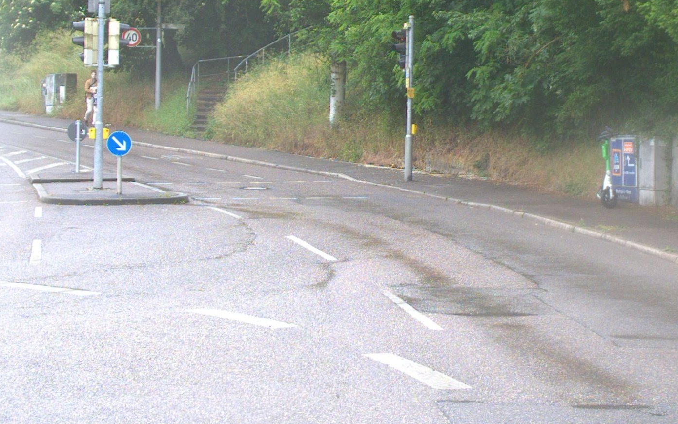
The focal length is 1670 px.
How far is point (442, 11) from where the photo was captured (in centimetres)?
3517

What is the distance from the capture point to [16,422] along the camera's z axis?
9.15m

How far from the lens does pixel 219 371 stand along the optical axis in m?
11.0

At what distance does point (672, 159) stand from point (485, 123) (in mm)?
9912

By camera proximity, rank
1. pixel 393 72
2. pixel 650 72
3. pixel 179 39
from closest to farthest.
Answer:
pixel 650 72
pixel 393 72
pixel 179 39

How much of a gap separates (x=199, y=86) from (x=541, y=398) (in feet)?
144

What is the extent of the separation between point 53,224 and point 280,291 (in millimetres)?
8490

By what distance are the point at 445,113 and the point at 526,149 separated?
4.67m

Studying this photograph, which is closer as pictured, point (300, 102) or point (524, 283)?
point (524, 283)

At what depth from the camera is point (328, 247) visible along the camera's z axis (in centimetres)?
2033

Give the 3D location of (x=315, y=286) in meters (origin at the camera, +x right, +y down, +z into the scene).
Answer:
(-0.23, 0.72, 16.25)

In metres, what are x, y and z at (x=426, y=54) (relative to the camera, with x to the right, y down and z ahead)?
(1.77, -3.14, 33.53)

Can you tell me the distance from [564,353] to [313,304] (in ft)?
10.5

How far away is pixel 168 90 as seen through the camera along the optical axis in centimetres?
5387

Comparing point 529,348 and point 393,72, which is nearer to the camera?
point 529,348

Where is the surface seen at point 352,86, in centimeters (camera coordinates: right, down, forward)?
(34, -313, 4216)

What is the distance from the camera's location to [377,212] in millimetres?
26431

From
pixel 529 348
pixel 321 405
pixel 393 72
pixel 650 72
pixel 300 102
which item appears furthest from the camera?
pixel 300 102

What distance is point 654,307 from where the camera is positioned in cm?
1481

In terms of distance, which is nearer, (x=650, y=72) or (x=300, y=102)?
(x=650, y=72)

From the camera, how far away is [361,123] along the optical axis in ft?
135

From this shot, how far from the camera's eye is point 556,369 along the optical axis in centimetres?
1105

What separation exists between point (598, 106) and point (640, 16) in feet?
20.9
